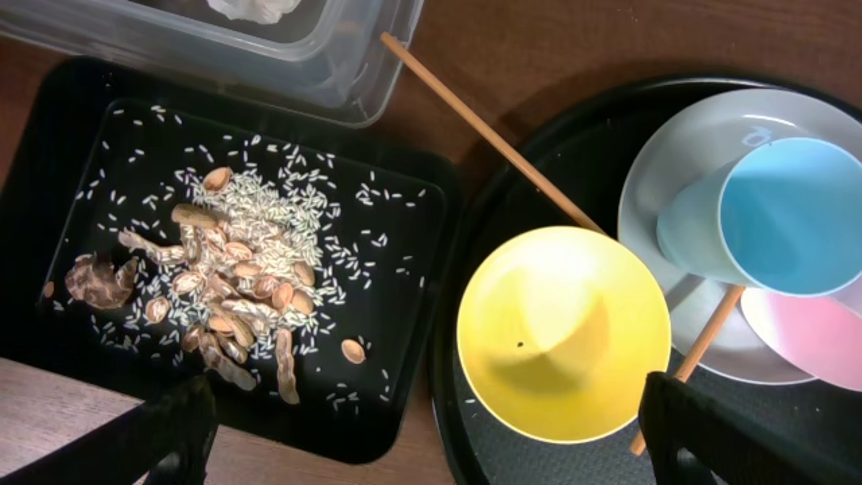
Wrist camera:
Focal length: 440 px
Is my end effector aligned on the small yellow bowl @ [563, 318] inside 2 in? (Y/N)

N

Left or right of the claw is the chopstick @ [525, 167]?

Right

From where this photo was taken, how far away is the small yellow bowl? I need it in inches.

11.1 in

Operator check: the shallow black tray @ [582, 150] left or right of TCP?

Right

Quick one: depth of the chopstick @ [525, 167]? I need it in inches.

10.5 in

Ignoring left-right and up-down, how far ahead of the fingers along the gripper's axis is the shallow black tray @ [582, 150]? I need it in inches.

8.8 in

